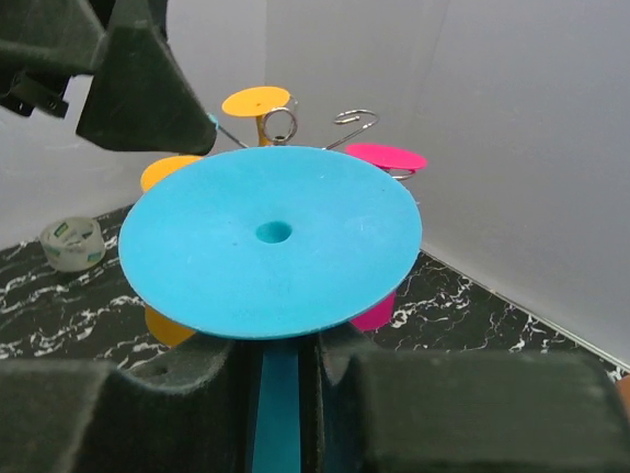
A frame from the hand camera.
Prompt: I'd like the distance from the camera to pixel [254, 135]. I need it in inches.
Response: 42.6 inches

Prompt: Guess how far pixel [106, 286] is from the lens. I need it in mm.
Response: 692 millimetres

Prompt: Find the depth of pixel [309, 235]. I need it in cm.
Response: 10.5 centimetres

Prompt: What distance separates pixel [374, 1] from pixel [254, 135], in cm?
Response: 44.1 centimetres

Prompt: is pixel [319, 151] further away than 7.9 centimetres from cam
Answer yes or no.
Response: yes

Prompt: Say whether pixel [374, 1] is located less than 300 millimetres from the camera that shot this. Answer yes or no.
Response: no

